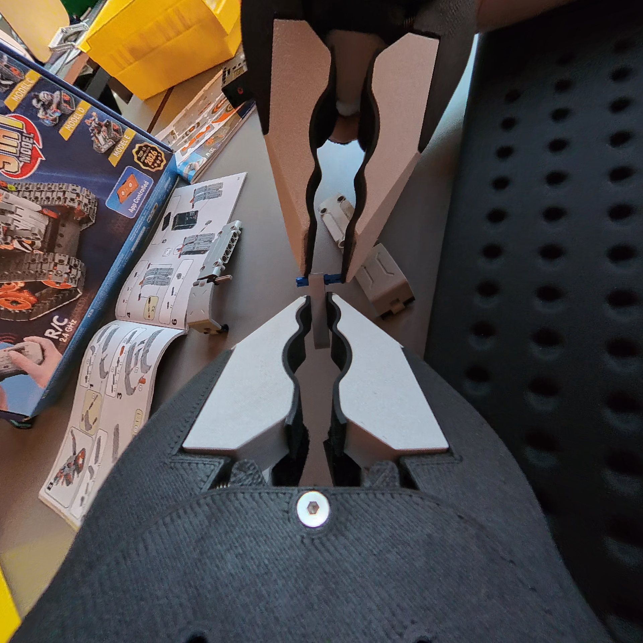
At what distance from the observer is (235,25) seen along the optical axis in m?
0.406

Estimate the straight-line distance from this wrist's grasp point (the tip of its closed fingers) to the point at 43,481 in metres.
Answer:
0.346

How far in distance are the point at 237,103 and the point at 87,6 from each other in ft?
7.812

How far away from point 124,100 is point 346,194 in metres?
2.934

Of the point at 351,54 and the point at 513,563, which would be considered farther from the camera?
the point at 351,54

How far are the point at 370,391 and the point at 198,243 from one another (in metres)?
0.272

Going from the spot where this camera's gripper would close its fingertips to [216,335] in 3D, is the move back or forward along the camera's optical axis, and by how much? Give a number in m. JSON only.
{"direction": "forward", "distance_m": 0.082}

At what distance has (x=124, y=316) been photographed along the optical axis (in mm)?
298

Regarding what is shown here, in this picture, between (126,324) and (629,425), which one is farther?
(126,324)

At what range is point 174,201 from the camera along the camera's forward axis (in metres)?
0.341

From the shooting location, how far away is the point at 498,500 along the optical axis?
0.180 ft

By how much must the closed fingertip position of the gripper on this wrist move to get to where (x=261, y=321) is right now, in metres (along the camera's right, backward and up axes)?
(-0.048, -0.066, -0.014)

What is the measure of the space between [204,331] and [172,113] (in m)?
0.447

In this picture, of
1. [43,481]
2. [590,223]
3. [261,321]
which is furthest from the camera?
[43,481]

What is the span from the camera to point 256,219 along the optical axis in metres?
0.265

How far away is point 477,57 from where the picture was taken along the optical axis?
19.1cm

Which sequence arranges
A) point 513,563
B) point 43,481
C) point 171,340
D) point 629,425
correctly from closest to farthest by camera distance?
point 513,563, point 629,425, point 171,340, point 43,481

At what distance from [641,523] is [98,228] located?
0.423 m

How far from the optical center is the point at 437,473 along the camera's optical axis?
59 mm

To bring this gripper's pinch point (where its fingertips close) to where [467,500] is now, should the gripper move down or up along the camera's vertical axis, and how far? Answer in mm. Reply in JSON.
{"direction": "down", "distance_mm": 51}

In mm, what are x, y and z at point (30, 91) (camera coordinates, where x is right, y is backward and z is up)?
(-281, -261, 222)

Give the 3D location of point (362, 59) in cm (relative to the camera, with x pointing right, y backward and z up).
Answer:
(1.9, -12.8, 12.5)

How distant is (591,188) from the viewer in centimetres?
12.9

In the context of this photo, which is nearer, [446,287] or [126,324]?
[446,287]

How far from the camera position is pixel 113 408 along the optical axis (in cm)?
24.5

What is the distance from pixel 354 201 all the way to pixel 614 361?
0.182 metres

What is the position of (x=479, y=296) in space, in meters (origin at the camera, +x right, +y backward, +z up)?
(0.079, -0.136, 0.013)
